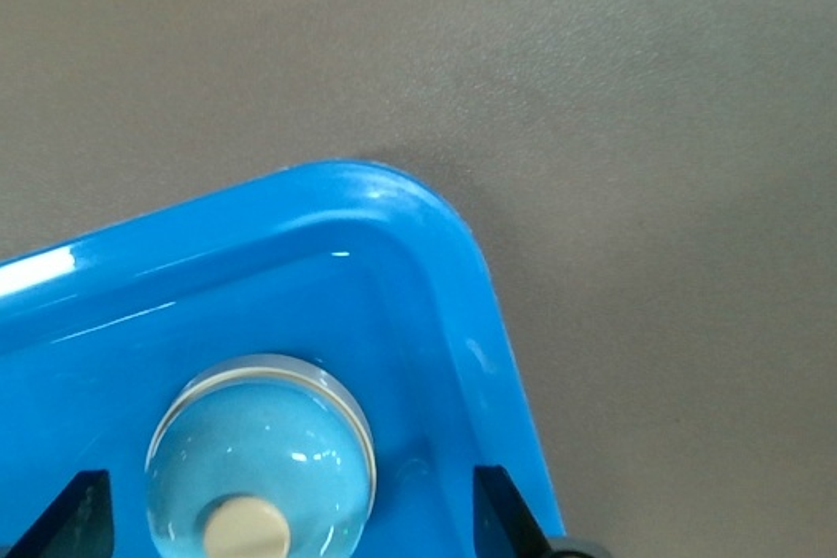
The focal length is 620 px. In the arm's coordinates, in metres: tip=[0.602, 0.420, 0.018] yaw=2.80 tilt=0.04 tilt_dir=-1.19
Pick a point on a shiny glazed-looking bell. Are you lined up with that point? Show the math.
Shiny glazed-looking bell: pixel (259, 477)
Spot straight below the gripper: (292, 479)
Gap right in the image ≈ -0.006 m
Gap up in the image ≈ 0.008 m
Image right, in the arm's axes = (cos(yaw), sin(yaw)) = (cos(2.80), sin(2.80)) = (-0.942, 0.335)
Image up, in the arm's axes = (-sin(yaw), cos(yaw)) = (-0.335, -0.942)
Move = gap right × image right + gap up × image up = -0.006 × (-0.942, 0.335) + 0.008 × (-0.335, -0.942) = (0.003, -0.010) m
New position = tip + move = (0.602, 0.420) + (0.003, -0.010) = (0.605, 0.410) m
Length of the move = √(0.003² + (-0.010)²) = 0.010 m
Lined up (within 0.02 m)? 0.010 < 0.02, so yes
